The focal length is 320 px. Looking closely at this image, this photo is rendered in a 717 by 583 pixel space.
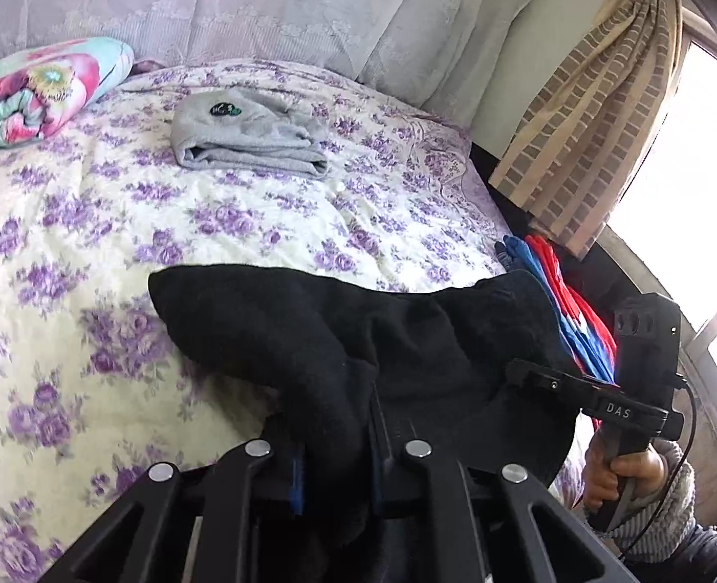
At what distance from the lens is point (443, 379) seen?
6.88 inches

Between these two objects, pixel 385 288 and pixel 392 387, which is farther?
pixel 385 288

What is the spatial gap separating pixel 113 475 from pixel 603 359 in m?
0.660

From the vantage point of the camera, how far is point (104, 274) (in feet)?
0.562

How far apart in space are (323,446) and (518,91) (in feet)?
3.849

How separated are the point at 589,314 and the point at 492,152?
2.133 feet

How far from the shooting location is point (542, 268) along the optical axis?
54.5cm

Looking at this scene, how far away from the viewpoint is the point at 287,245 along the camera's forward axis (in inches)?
11.29

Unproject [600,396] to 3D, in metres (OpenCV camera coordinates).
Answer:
(0.162, 0.066, 0.154)

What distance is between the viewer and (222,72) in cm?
52.5

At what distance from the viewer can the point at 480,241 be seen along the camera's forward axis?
59.5 cm

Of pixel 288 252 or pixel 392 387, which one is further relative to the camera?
pixel 288 252

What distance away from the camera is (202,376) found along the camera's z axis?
0.157 metres

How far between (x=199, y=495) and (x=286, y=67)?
81.4 cm

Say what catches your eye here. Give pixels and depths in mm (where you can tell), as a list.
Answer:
- rolled floral quilt (22,92)
- curtain (585,128)
- bed (84,220): 191 mm
- black pants (319,333)

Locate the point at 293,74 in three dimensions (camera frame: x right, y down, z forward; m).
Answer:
(-0.144, -0.524, 0.615)

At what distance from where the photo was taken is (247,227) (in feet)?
0.936

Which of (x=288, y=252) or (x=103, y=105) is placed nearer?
(x=288, y=252)
